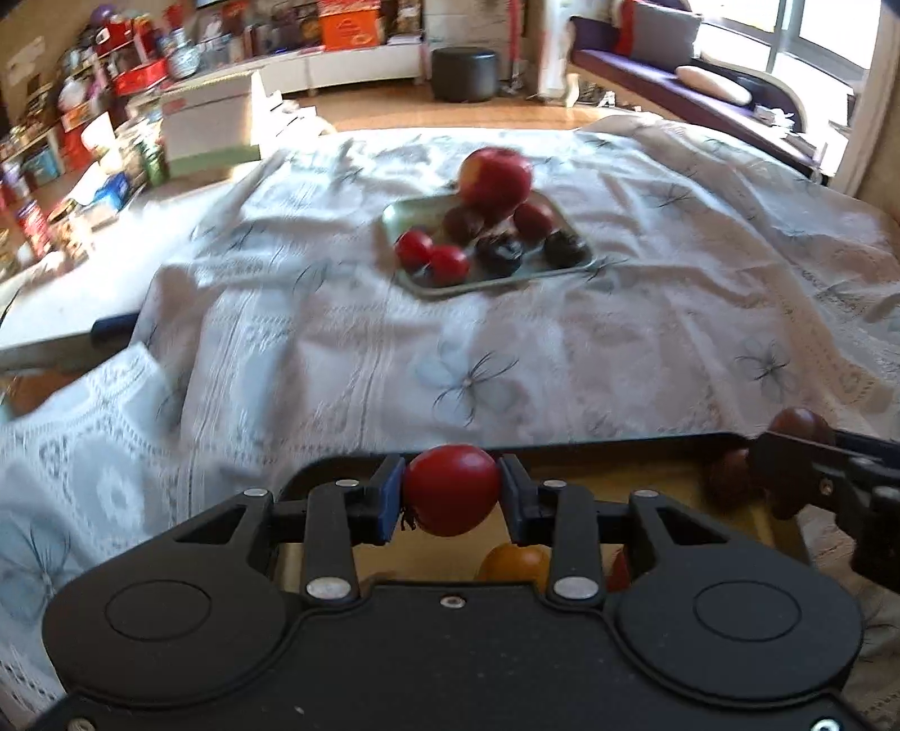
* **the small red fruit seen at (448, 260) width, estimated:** 33 millimetres
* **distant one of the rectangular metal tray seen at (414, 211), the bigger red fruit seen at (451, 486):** the rectangular metal tray
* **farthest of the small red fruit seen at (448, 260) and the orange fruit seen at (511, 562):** the small red fruit
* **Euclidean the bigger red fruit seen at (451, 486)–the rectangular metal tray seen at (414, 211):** 350 millimetres
